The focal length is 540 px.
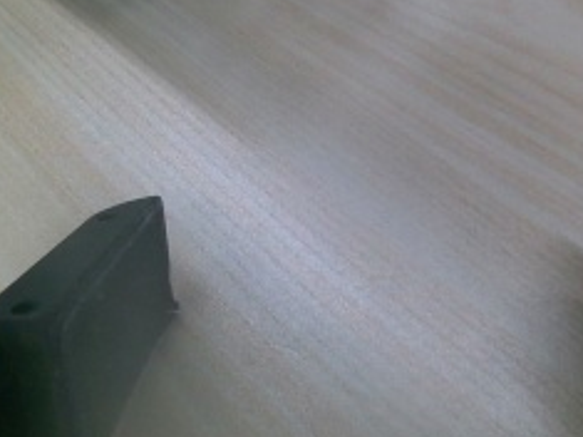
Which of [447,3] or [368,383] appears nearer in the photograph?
[368,383]

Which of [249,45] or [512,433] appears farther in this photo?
[249,45]

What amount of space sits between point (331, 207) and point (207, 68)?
48 millimetres

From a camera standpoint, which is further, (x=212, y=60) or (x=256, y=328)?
(x=212, y=60)

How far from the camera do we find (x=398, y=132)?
11.6 centimetres

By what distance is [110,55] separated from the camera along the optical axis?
133 mm

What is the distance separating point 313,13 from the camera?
13.4cm

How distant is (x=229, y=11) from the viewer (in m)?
0.14

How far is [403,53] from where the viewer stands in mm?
126

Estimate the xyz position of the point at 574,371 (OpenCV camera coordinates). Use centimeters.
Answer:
(4.9, 2.6, 9.0)

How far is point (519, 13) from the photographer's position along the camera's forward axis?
0.13m

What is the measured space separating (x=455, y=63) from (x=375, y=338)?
6.8 centimetres

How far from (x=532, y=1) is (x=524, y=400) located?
9.9cm

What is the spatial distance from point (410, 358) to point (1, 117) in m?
0.10

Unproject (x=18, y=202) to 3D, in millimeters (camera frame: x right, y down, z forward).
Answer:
(-56, -4, 117)

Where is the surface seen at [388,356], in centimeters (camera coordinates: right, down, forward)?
(1.7, 2.4, 9.5)

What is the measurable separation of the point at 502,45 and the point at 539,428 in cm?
8.6

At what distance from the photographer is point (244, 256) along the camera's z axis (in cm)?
10.7

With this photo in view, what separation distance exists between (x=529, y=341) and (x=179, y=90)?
0.301 ft

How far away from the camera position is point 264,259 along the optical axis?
106 millimetres

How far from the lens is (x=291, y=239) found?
0.353 ft
